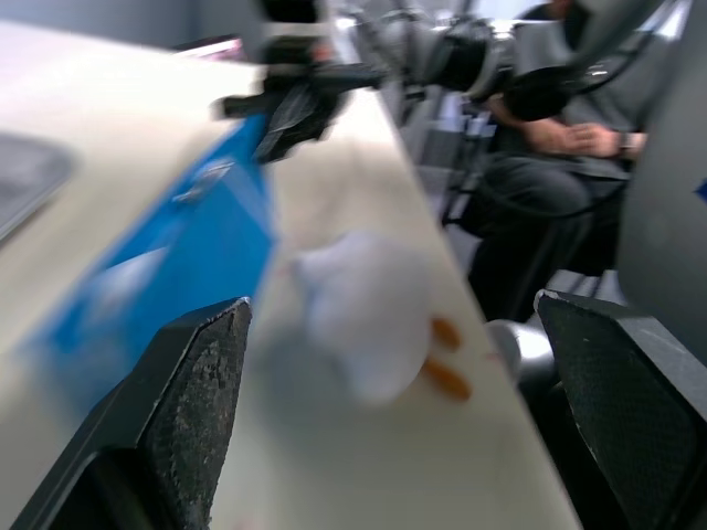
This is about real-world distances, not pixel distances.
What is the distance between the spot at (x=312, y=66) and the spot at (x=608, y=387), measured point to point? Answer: 251 millimetres
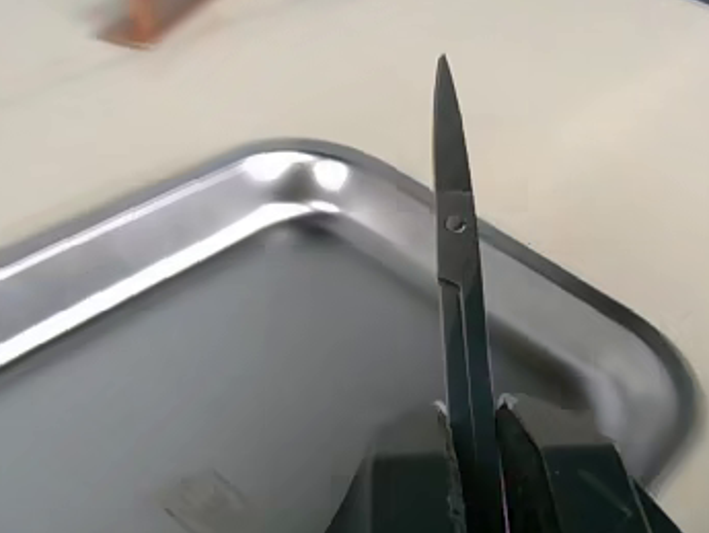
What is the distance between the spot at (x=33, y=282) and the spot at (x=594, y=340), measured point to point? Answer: 205 millimetres
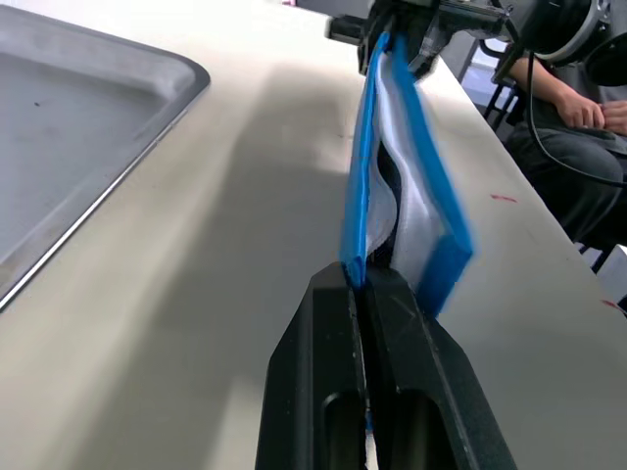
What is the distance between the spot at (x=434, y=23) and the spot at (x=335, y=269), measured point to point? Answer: 185 millimetres
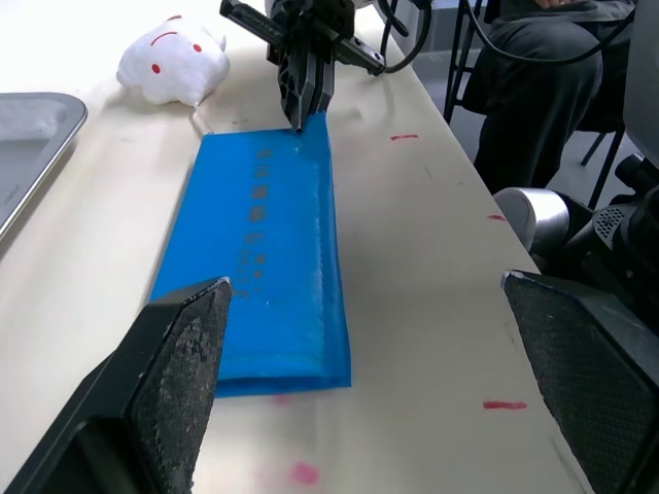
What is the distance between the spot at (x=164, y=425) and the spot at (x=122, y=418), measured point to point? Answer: 10 millimetres
